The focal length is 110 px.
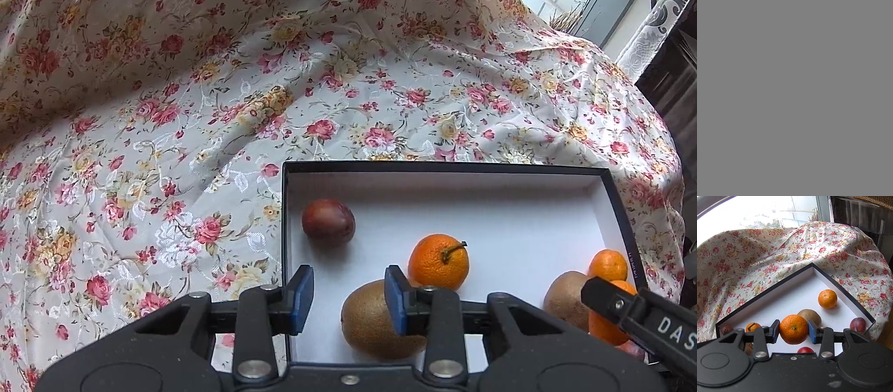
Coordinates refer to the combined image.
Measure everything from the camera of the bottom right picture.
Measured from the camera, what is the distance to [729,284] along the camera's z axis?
375mm

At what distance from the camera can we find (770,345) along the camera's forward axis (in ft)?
0.746

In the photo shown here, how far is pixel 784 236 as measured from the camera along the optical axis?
0.468 metres

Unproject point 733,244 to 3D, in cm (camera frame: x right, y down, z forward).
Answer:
(-23.9, -19.6, 36.2)

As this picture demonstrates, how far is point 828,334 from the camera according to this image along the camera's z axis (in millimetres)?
80

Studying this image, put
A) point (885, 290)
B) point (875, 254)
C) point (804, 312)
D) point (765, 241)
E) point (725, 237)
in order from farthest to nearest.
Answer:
1. point (765, 241)
2. point (725, 237)
3. point (875, 254)
4. point (885, 290)
5. point (804, 312)

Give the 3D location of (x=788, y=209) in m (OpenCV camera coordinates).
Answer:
(-0.161, -2.267, 2.400)

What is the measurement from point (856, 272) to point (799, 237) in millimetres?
267

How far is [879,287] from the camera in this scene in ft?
0.808

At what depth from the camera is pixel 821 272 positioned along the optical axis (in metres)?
0.273

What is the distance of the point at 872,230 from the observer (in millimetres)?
367

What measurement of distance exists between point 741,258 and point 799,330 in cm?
40.4

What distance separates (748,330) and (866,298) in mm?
288

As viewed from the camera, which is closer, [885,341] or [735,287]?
[735,287]

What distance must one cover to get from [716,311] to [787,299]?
0.263m

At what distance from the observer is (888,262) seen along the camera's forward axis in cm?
59.2

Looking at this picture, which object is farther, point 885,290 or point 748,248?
point 748,248

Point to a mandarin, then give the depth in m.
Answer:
[793,328], 0.114 m
